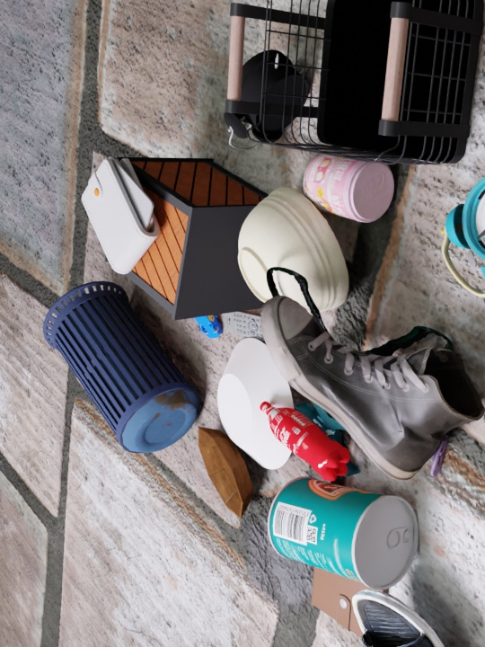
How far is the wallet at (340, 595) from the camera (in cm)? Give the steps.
Opposite edges: (313, 569), (369, 588)
Physical size ≈ 7.1 cm
Apparent size = sqrt((369 - 313)^2 + (588 - 569)^2) = 59 px
Focal length ≈ 820 px
Distance from the camera = focal length * physical size / apparent size = 820 * 7.1 / 59 = 98.7 cm
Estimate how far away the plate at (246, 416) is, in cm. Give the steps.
Opposite edges: (258, 339), (258, 463)
Physical size ≈ 16.1 cm
Apparent size = 463 - 339 = 124 px
Distance from the camera = focal length * physical size / apparent size = 820 * 16.1 / 124 = 106.5 cm
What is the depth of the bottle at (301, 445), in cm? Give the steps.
Opposite edges: (262, 401), (346, 474)
Physical size ≈ 13.1 cm
Apparent size = sqrt((346 - 262)^2 + (474 - 401)^2) = 111 px
Distance from the camera = focal length * physical size / apparent size = 820 * 13.1 / 111 = 96.8 cm
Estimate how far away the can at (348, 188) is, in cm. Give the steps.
Opposite edges: (302, 188), (394, 188)
Physical size ≈ 9.7 cm
Apparent size = 394 - 302 = 92 px
Distance from the camera = focal length * physical size / apparent size = 820 * 9.7 / 92 = 86.5 cm
